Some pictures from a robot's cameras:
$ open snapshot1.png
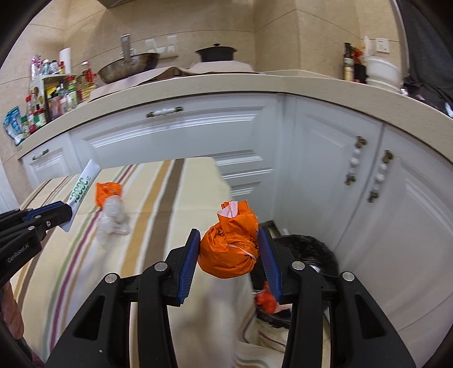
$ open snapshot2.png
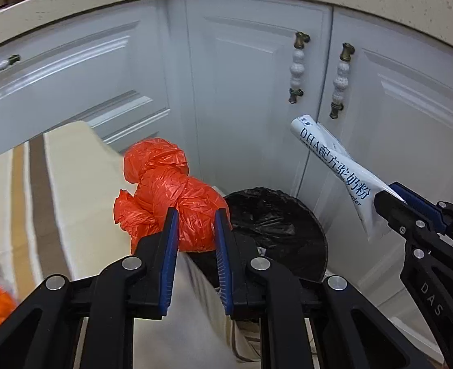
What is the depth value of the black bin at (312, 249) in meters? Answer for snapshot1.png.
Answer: 0.471
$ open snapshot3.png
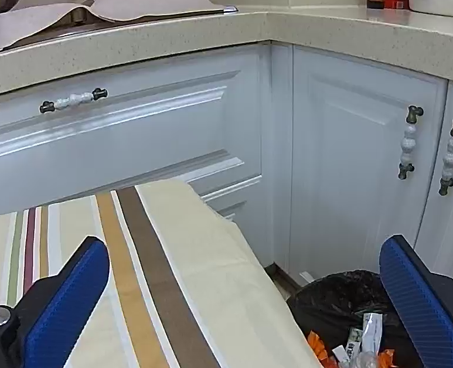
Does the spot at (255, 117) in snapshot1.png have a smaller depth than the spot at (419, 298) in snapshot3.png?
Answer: no
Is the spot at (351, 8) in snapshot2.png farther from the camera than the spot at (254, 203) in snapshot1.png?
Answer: no
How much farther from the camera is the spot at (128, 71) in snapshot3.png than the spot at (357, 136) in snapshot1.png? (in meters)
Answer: 0.292
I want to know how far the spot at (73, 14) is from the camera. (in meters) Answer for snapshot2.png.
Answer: 0.335
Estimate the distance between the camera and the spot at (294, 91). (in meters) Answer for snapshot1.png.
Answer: 0.461
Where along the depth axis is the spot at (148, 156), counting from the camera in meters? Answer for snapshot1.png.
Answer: 0.553
